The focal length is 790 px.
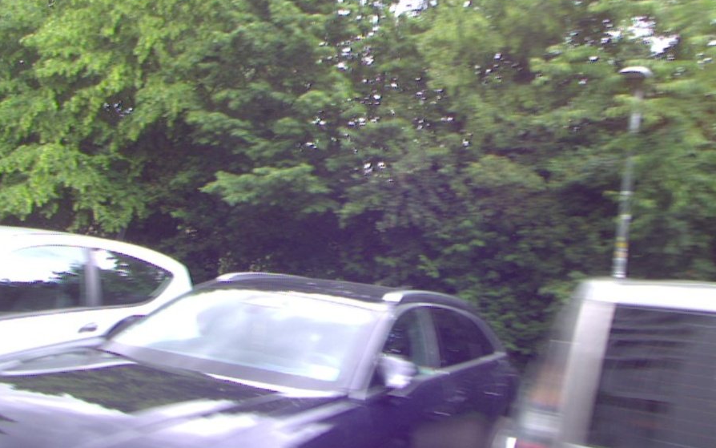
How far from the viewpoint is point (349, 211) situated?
11.0 metres

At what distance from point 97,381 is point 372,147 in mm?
9534

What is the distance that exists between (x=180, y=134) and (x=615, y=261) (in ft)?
26.0

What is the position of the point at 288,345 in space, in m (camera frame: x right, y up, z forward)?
(-0.45, -0.76, 5.10)

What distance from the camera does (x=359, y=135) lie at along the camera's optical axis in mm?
12158

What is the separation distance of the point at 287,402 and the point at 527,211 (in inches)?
298

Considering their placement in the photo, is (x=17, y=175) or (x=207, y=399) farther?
(x=17, y=175)

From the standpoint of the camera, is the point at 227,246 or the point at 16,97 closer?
the point at 227,246

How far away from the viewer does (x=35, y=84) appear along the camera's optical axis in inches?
669

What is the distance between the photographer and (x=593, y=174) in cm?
944

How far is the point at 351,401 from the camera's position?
3.53 m

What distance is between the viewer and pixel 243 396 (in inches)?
132

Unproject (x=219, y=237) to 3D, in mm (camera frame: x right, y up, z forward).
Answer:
(-2527, -252, 14382)

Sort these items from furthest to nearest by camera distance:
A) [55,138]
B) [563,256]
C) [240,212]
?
[55,138]
[240,212]
[563,256]

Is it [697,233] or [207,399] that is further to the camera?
[697,233]

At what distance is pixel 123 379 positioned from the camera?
3409 millimetres

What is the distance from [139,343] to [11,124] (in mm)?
11097

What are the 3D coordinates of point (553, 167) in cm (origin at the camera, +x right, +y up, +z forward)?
(253, 69, 1040)

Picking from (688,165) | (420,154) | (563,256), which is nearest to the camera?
(688,165)

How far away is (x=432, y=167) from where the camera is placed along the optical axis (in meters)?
11.1

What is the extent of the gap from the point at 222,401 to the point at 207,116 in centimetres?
1003

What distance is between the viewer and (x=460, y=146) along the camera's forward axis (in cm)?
1129

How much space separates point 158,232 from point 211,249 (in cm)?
175
